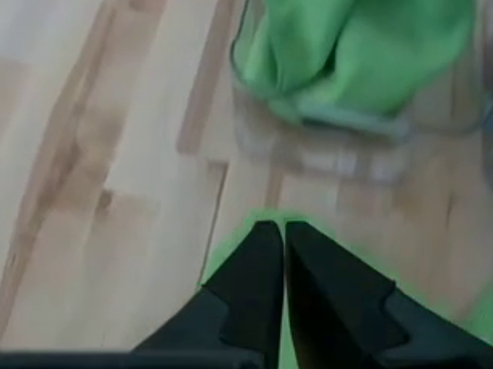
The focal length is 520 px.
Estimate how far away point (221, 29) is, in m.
0.47
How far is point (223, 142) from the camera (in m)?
0.42
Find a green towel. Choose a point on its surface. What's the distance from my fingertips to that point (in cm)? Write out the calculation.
Where the fingertips would meet: at (285, 243), depth ≈ 11.0 cm
Green towel: at (366, 26), depth ≈ 39.0 cm
Ahead = object depth - fingertip depth = 39.0 - 11.0 = 28.0 cm
Right of the fingertips ≈ 8.7 cm
Down from the fingertips ≈ -11.3 cm
Straight-line distance = √(ahead² + right² + down²) = √(28.0² + 8.7² + (-11.3)²) = 31.4 cm
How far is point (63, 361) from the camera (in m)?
0.04
